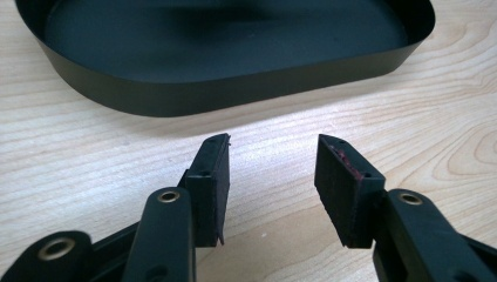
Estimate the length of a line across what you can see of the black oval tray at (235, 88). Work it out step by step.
Real size ~ 22.9 cm
Edge pixels: (48, 58), (404, 58)
Apparent size = 404 - 48 = 356 px
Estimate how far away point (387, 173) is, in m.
0.157
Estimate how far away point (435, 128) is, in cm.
18.5
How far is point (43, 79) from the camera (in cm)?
14.4
